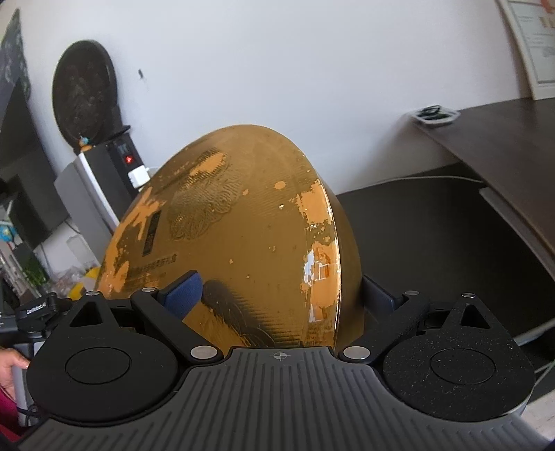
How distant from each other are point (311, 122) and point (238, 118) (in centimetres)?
18.2

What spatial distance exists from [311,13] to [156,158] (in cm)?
58.9

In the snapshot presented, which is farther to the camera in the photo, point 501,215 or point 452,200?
point 452,200

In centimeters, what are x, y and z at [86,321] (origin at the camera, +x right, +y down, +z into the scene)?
(-7.2, 3.8, 6.8)

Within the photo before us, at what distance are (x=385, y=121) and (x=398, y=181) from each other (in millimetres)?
146

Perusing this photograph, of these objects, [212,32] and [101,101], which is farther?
[101,101]

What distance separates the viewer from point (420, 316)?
0.242ft

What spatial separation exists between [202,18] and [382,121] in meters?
0.512

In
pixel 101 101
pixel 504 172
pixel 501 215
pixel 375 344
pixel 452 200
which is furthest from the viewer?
pixel 101 101

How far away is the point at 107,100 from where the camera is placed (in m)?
0.562

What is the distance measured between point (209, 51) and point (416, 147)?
55.6 cm

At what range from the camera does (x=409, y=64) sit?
17.93 inches

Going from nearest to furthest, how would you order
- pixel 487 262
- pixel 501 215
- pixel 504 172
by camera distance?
1. pixel 504 172
2. pixel 487 262
3. pixel 501 215

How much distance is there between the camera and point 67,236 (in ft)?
3.477

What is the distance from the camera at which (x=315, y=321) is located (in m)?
0.094

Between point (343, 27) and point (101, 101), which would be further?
point (101, 101)

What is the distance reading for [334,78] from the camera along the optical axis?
51.4 cm

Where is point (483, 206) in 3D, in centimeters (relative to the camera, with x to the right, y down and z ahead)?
(35.6, -1.9, 36.4)

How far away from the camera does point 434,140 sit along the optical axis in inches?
14.71

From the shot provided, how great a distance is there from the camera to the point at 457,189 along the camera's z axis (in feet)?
1.455

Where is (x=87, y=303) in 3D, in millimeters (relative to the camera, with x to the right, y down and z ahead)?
(-73, 32, 71)

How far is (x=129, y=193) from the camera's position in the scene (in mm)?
654

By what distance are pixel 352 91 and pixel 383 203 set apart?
10.23 inches
